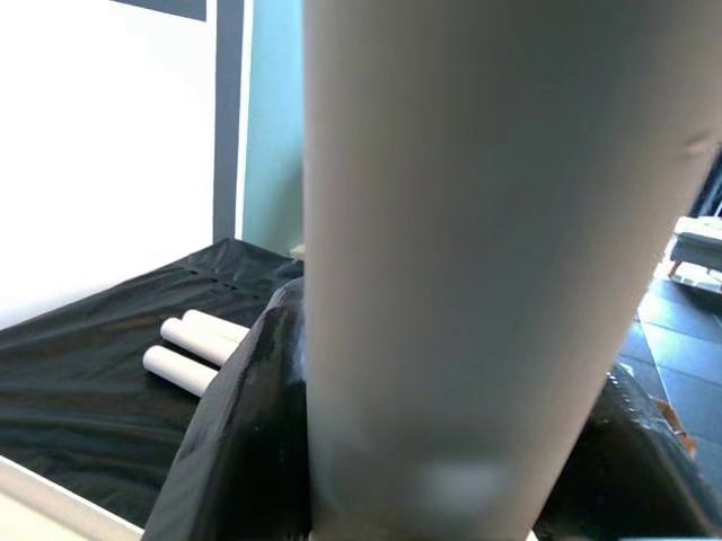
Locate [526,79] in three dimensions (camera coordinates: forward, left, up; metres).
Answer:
(0.039, -0.014, 0.017)

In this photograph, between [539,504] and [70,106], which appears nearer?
[539,504]

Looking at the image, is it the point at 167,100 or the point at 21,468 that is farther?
the point at 167,100

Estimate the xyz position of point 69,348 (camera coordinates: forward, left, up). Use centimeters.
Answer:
(50.4, 33.0, -8.6)

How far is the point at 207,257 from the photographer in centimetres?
81.2

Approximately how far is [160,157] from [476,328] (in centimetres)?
81.0

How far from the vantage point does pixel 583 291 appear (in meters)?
0.051

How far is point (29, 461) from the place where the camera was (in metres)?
0.358

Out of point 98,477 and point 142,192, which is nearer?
point 98,477

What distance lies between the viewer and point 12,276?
0.563 meters

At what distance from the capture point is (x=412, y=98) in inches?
1.64

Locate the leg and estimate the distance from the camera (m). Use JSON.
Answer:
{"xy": [451, 282], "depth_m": 0.050}

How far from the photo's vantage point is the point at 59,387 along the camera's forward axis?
0.442 metres

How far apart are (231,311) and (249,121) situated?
1.564 feet

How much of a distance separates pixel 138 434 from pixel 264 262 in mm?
457

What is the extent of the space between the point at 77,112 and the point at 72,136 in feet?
0.108

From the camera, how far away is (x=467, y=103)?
0.041 meters

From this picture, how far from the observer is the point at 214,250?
33.04 inches
